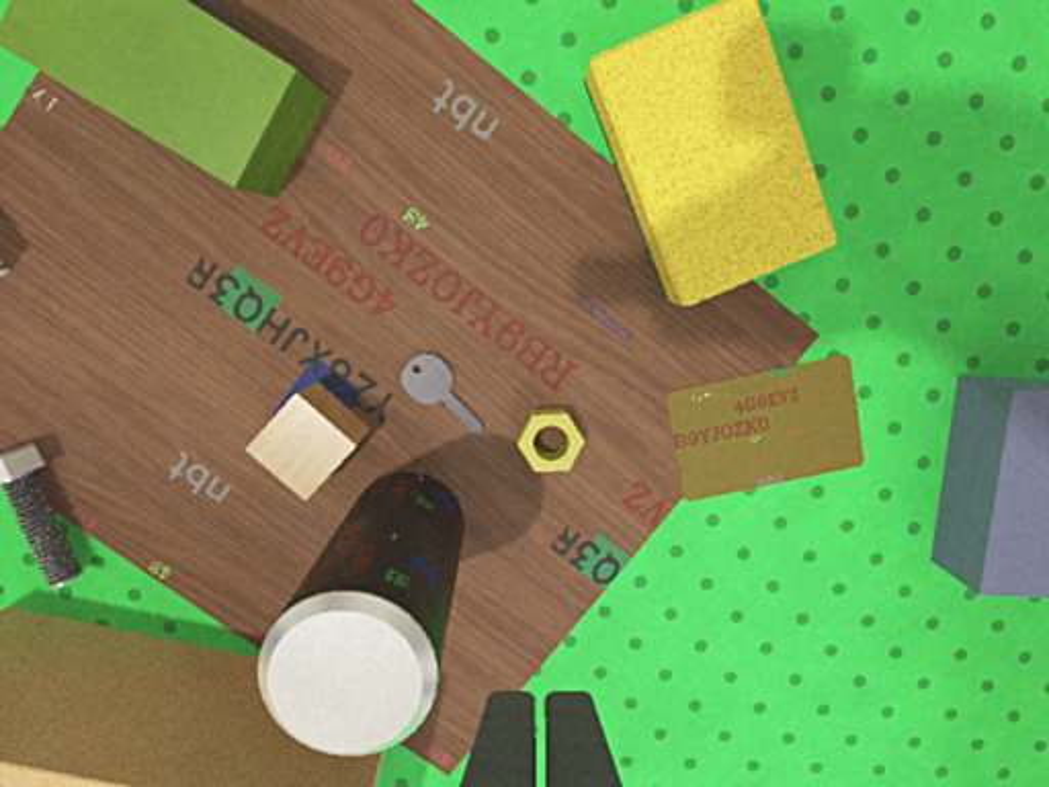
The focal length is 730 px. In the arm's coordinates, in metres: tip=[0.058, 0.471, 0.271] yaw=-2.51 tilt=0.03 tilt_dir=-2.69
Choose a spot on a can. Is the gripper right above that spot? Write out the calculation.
Can: pixel (367, 622)
Spot straight below the gripper: (521, 396)
Offset right in the picture ≈ -0.046 m
Offset up in the picture ≈ -0.041 m
Picture right, in the arm's axes = (cos(yaw), sin(yaw)) = (cos(-2.51), sin(-2.51)) = (-0.807, -0.590)
Picture up, in the arm's axes = (-sin(yaw), cos(yaw)) = (0.590, -0.807)
Move = offset right × picture right + offset up × picture up = -0.046 × (-0.807, -0.590) + (-0.041) × (0.590, -0.807) = (0.013, 0.060) m
Target = tip + move = (0.058, 0.471) + (0.013, 0.060) = (0.071, 0.531) m
Distance to move = √(0.013² + 0.060²) = 0.061 m
Lined up (within 0.02 m)? 0.061 ≥ 0.02, so no
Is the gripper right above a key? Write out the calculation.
Key: pixel (435, 386)
Spot straight below the gripper: (521, 396)
Offset right in the picture ≈ -0.038 m
Offset up in the picture ≈ 0.006 m
Picture right, in the arm's axes = (cos(yaw), sin(yaw)) = (cos(-2.51), sin(-2.51)) = (-0.807, -0.590)
Picture up, in the arm's axes = (-sin(yaw), cos(yaw)) = (0.590, -0.807)
Move = offset right × picture right + offset up × picture up = -0.038 × (-0.807, -0.590) + 0.006 × (0.590, -0.807) = (0.034, 0.018) m
Target = tip + move = (0.058, 0.471) + (0.034, 0.018) = (0.092, 0.489) m
Distance to move = √(0.034² + 0.018²) = 0.038 m
Lined up (within 0.02 m)? 0.038 ≥ 0.02, so no
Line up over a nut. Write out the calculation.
Nut: pixel (558, 458)
Spot straight below the gripper: (521, 396)
Offset right in the picture ≈ 0.017 m
Offset up in the picture ≈ -0.026 m
Picture right, in the arm's axes = (cos(yaw), sin(yaw)) = (cos(-2.51), sin(-2.51)) = (-0.807, -0.590)
Picture up, in the arm's axes = (-sin(yaw), cos(yaw)) = (0.590, -0.807)
Move = offset right × picture right + offset up × picture up = 0.017 × (-0.807, -0.590) + (-0.026) × (0.590, -0.807) = (-0.029, 0.011) m
Target = tip + move = (0.058, 0.471) + (-0.029, 0.011) = (0.029, 0.482) m
Distance to move = √((-0.029)² + 0.011²) = 0.031 m
Lined up before moving (within 0.02 m)? 0.031 ≥ 0.02, so no
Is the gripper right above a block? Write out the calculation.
Block: pixel (308, 439)
Spot straight below the gripper: (521, 396)
Offset right in the picture ≈ -0.088 m
Offset up in the picture ≈ -0.011 m
Picture right, in the arm's axes = (cos(yaw), sin(yaw)) = (cos(-2.51), sin(-2.51)) = (-0.807, -0.590)
Picture up, in the arm's axes = (-sin(yaw), cos(yaw)) = (0.590, -0.807)
Move = offset right × picture right + offset up × picture up = -0.088 × (-0.807, -0.590) + (-0.011) × (0.590, -0.807) = (0.065, 0.061) m
Target = tip + move = (0.058, 0.471) + (0.065, 0.061) = (0.123, 0.532) m
Distance to move = √(0.065² + 0.061²) = 0.089 m
Lined up (within 0.02 m)? 0.089 ≥ 0.02, so no
